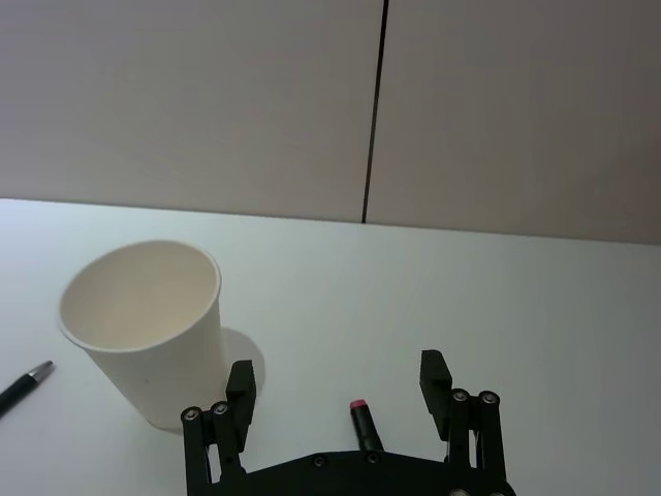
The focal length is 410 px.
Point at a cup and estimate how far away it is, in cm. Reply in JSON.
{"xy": [138, 309], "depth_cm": 27.8}
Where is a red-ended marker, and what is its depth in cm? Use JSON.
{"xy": [364, 424], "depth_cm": 28.4}
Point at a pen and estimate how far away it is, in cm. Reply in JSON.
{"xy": [17, 392], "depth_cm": 29.6}
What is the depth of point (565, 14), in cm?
31.9
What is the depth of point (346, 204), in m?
0.46
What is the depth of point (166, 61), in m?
0.37
